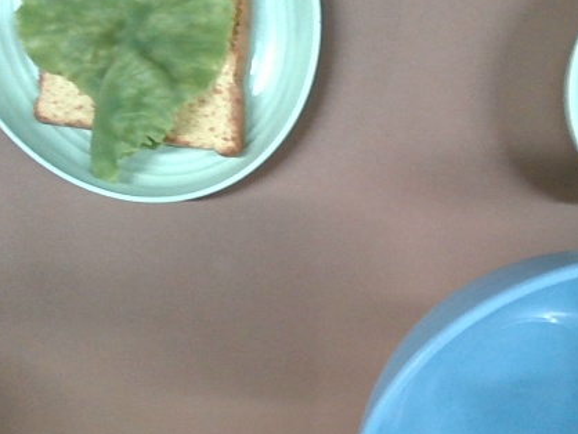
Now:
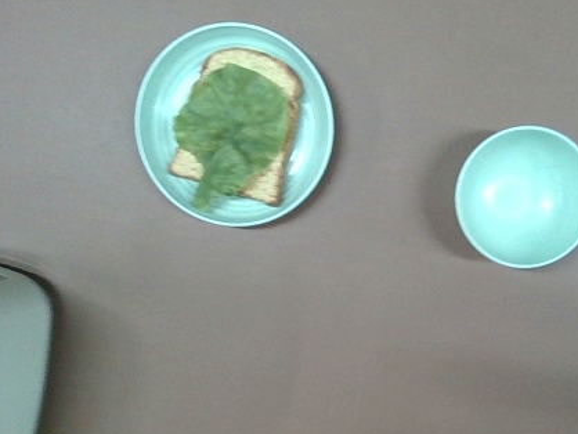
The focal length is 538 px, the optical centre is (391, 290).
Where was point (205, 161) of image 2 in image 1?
[93, 89]
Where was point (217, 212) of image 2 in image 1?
[140, 179]
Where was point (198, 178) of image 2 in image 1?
[89, 124]
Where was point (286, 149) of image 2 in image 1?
[239, 49]
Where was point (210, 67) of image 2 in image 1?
out of view
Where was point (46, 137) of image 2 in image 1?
out of view
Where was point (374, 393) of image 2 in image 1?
hidden
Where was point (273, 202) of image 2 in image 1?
[231, 150]
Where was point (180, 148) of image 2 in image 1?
[44, 71]
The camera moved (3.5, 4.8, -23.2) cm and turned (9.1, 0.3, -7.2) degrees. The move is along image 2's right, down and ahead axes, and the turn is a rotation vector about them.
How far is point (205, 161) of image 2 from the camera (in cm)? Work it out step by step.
In image 1: (93, 89)
Lens distortion: small
With the camera's turn undone = (93, 89) rotated by (-9.1, -0.3, 7.2) degrees = (125, 147)
Shift in x = 125 - 205 = -80 px
Pixels from centre = 125 - 391 = -266 px
Depth = (focal length * move right - pixels from centre * move ahead) / shift = (538 * 3.5 - (-266) * (-23.2)) / (-80) = (1883 - 6171.2) / (-80) = -4288.2 / (-80) = 53.6 cm
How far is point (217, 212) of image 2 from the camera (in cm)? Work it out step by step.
In image 1: (140, 179)
Lens distortion: small
With the camera's turn undone = (140, 179) rotated by (-9.1, -0.3, 7.2) degrees = (153, 236)
Shift in x = 153 - 217 = -64 px
Pixels from centre = 153 - 391 = -238 px
Depth = (focal length * move right - pixels from centre * move ahead) / shift = (538 * 3.5 - (-238) * (-23.2)) / (-64) = (1883 - 5521.6) / (-64) = -3638.6 / (-64) = 56.9 cm
